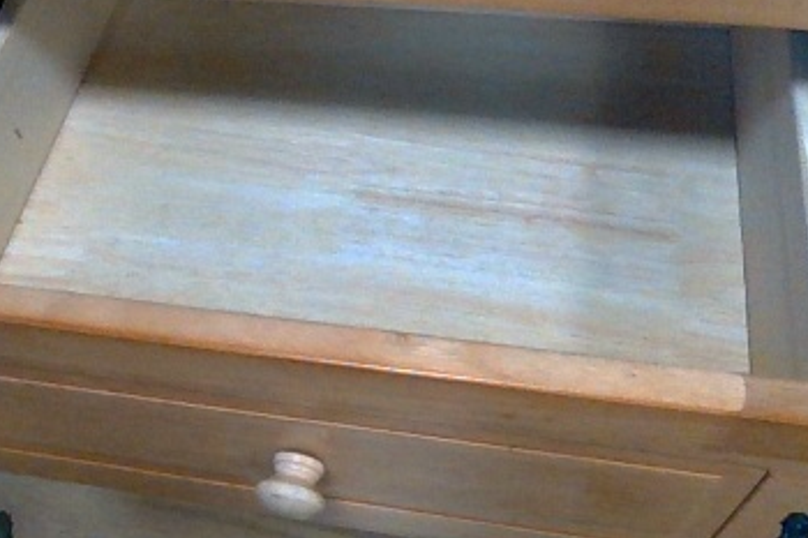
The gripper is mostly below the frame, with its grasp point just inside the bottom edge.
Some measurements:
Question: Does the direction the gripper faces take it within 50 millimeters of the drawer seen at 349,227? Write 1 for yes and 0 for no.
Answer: 0

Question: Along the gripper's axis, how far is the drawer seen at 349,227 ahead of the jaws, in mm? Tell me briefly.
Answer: Approx. 317 millimeters.

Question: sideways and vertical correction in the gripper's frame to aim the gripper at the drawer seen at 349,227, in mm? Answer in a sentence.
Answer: The gripper should go 13 millimeters right and 103 millimeters down.

